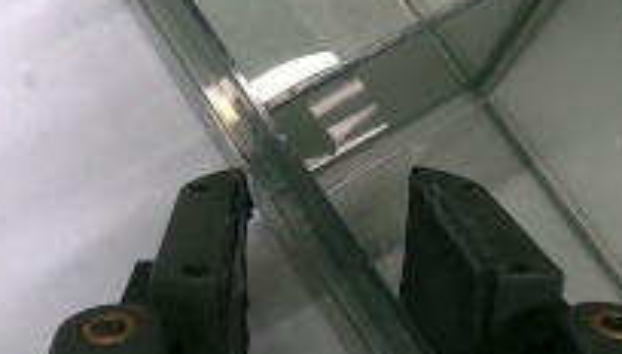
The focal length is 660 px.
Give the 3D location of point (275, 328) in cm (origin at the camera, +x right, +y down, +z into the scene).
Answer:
(-0.6, 2.5, 10.7)

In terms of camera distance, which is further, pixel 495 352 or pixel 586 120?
pixel 586 120

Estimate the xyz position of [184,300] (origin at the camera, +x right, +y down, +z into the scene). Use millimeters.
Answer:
(-14, 13, 70)

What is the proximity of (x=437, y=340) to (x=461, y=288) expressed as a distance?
12 mm

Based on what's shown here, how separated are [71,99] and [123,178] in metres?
0.018

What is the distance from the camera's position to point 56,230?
10.9 centimetres

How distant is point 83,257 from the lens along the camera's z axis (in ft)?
0.355

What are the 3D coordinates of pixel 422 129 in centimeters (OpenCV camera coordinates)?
(2.0, -0.8, 12.1)

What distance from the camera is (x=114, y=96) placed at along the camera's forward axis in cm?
11.9

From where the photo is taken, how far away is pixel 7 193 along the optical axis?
111mm

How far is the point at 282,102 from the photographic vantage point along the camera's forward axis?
7.7 cm

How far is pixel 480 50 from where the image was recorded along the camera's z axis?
4.06 inches

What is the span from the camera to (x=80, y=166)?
4.49 inches

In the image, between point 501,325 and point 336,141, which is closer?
point 501,325

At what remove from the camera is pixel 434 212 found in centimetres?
8.3

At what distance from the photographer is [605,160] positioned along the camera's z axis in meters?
0.105

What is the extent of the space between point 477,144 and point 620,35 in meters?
0.036

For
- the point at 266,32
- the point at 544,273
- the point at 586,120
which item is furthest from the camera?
the point at 266,32

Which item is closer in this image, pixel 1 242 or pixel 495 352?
pixel 495 352

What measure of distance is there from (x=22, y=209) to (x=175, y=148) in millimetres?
28

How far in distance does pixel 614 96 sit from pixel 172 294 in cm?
6.8

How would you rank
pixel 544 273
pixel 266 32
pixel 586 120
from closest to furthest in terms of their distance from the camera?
1. pixel 544 273
2. pixel 586 120
3. pixel 266 32
